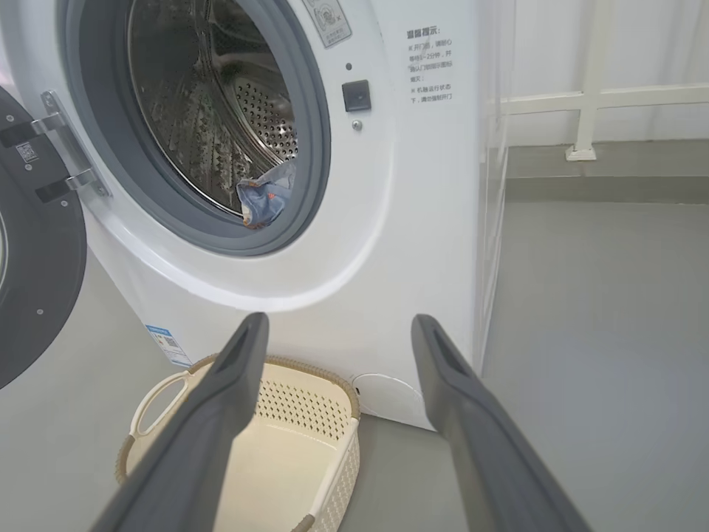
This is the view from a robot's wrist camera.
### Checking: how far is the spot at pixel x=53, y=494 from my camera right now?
53.6 cm

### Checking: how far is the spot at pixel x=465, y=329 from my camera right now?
38.6 cm

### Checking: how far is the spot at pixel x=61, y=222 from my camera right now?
46.4 cm

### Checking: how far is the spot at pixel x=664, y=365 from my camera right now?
57.7 cm

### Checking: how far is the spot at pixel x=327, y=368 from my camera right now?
51.6 cm

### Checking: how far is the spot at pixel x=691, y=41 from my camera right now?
93.1 cm

